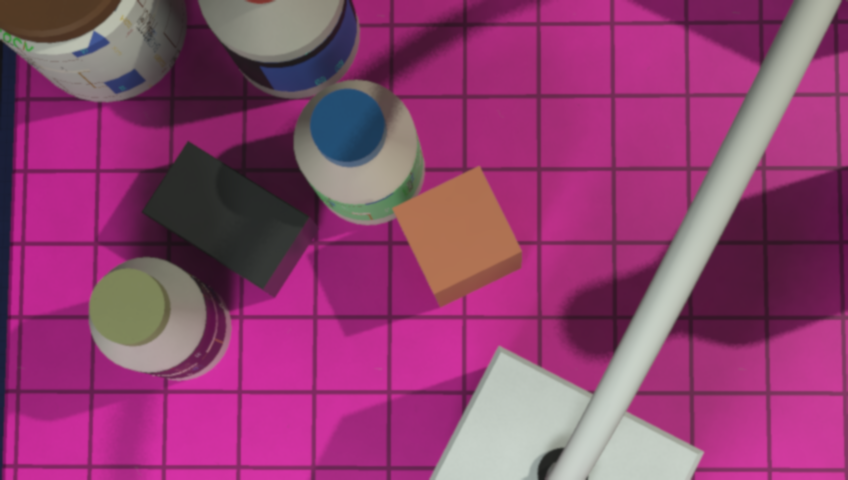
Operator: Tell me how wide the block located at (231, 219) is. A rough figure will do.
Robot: Around 4 cm across.
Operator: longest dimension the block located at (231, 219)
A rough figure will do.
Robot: 7 cm, roughly.
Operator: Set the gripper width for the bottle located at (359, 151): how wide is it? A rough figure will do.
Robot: Just about 5 cm.
